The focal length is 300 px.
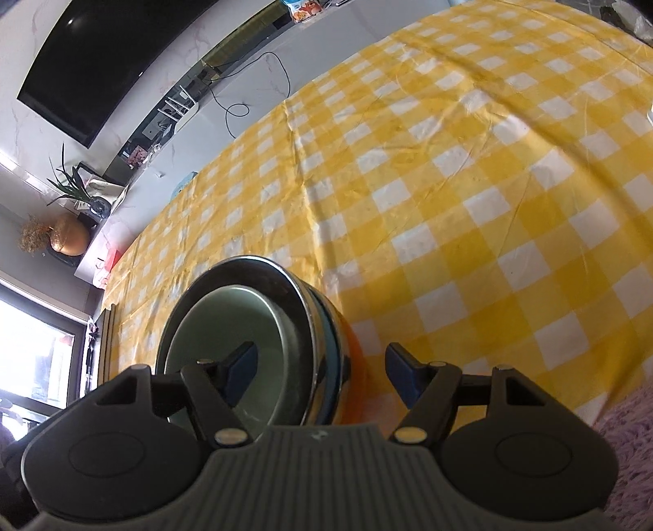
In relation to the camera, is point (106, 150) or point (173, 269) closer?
point (173, 269)

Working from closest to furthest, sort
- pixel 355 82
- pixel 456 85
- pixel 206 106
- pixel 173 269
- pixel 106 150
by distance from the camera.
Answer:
pixel 456 85, pixel 355 82, pixel 173 269, pixel 206 106, pixel 106 150

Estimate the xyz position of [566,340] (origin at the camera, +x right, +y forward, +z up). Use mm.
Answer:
(142, 132, -38)

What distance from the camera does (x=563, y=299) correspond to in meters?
0.14

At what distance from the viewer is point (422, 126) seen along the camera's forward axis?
265mm

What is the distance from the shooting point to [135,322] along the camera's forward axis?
0.45m

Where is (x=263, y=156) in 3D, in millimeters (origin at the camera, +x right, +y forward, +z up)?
(-84, 413, 172)

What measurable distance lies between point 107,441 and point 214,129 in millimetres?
1630

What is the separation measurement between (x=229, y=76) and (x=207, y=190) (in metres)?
1.20

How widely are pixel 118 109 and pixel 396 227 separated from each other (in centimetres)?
189.7

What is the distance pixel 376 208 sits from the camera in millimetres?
255

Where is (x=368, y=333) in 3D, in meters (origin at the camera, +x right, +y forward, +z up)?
(0.033, 0.212, -0.041)

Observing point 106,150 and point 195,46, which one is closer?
point 195,46

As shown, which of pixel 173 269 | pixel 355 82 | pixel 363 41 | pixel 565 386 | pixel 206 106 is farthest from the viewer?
pixel 206 106

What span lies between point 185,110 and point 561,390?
72.73 inches

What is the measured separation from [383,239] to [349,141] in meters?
0.14

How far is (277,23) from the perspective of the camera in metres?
1.23

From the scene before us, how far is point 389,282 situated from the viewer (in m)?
0.22

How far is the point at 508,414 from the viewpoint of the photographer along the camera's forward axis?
0.188 ft

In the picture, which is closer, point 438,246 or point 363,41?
point 438,246

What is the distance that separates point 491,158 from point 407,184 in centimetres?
7.7

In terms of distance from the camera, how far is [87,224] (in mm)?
1827

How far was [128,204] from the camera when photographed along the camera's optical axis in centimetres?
158.9
